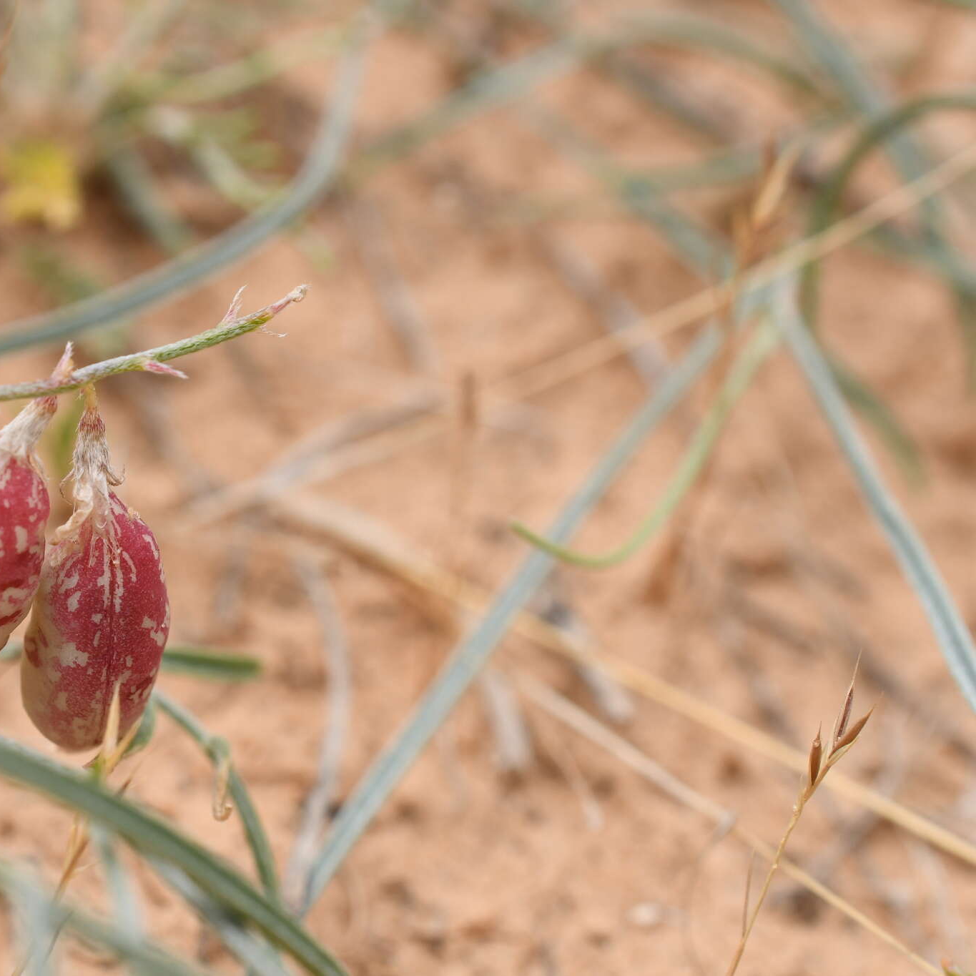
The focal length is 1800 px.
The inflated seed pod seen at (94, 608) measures 1 centimetre across.
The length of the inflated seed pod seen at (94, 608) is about 3 centimetres.
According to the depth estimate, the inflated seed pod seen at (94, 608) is 15 centimetres from the camera.
